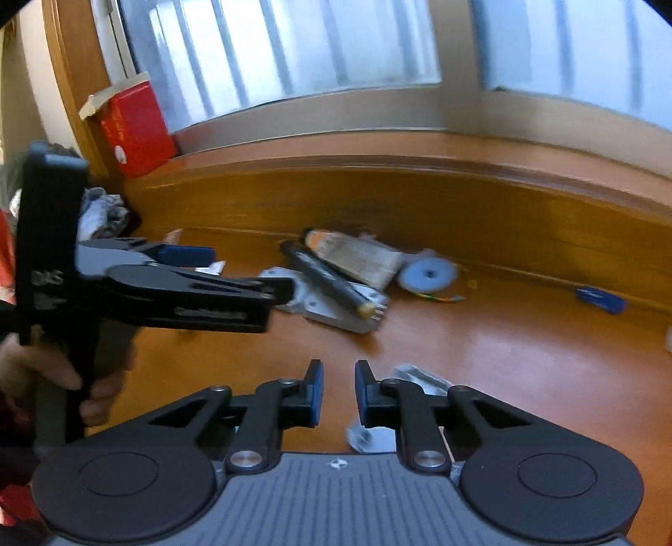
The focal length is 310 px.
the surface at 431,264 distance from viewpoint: 262 mm
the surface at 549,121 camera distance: 226 mm
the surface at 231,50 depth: 471 mm
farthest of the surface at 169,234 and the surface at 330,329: the surface at 169,234
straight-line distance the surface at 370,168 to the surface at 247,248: 187 mm
